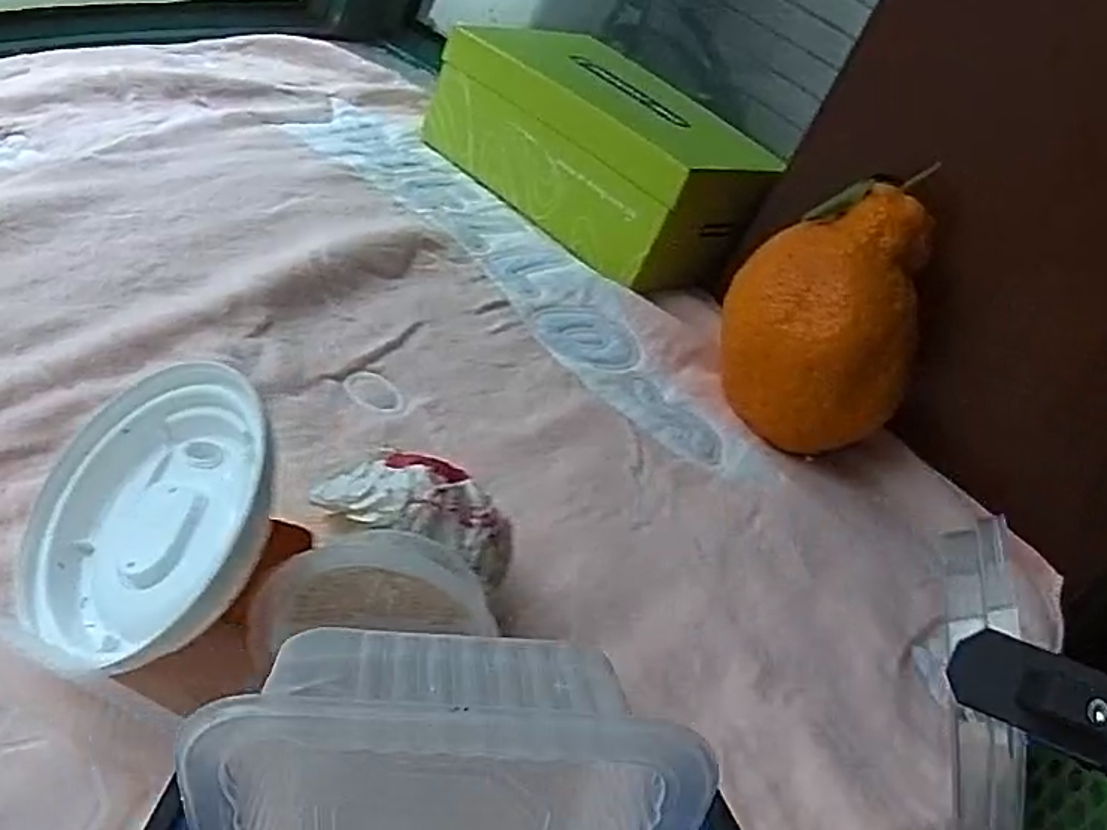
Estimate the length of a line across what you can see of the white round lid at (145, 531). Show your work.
Physical size: about 9.8 cm
Edges: (69, 672), (234, 371)
Size in pixels = sqrt((234 - 69)^2 + (672 - 371)^2) = 343 px
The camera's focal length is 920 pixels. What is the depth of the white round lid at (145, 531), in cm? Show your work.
Distance = focal length * physical size / size in pixels = 920 * 9.8 / 343 = 26.3 cm
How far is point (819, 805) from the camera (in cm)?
29.7
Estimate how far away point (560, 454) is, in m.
0.393
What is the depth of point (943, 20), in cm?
38.8
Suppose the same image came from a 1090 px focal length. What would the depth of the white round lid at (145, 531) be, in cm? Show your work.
Distance = focal length * physical size / size in pixels = 1090 * 9.8 / 343 = 31.1 cm
